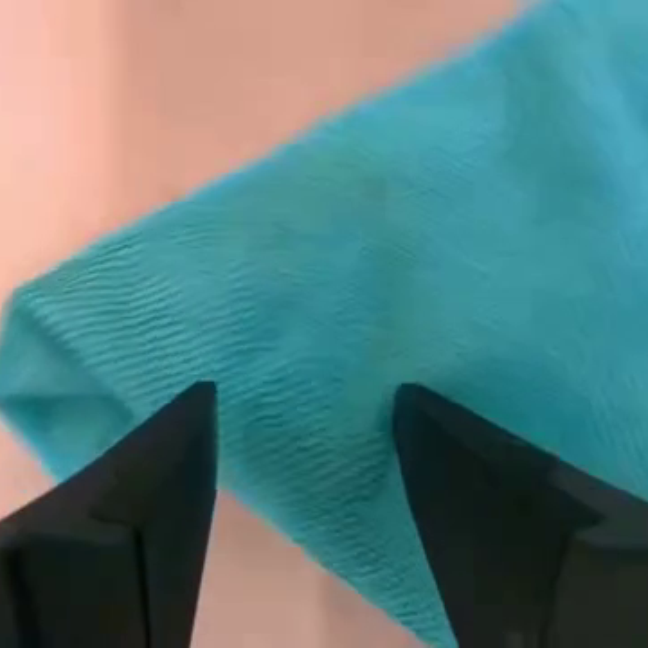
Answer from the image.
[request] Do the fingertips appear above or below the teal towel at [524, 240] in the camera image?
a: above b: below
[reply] b
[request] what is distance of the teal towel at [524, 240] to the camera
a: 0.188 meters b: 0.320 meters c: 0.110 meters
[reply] c
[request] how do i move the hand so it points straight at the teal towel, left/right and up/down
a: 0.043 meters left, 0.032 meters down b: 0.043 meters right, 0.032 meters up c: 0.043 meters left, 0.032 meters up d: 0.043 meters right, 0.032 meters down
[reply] b
